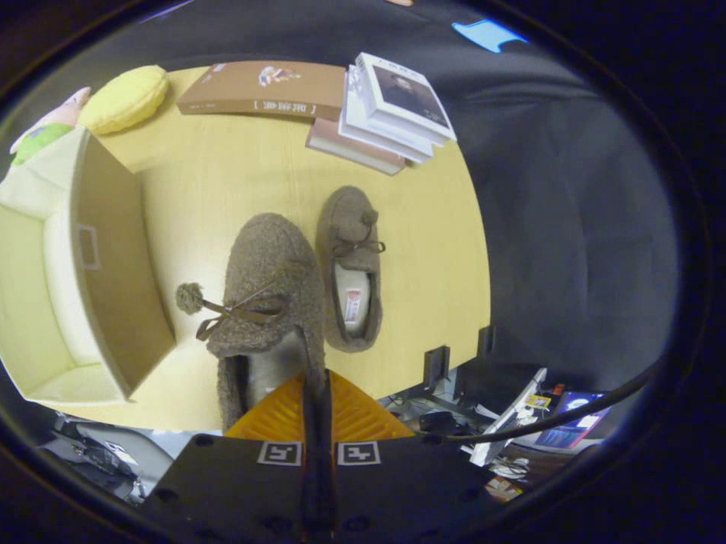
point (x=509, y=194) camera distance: 29.4 inches.
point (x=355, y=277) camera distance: 12.0 inches.
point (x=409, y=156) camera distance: 14.6 inches.
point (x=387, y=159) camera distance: 14.4 inches.
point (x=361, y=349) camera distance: 11.1 inches.
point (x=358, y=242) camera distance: 11.2 inches.
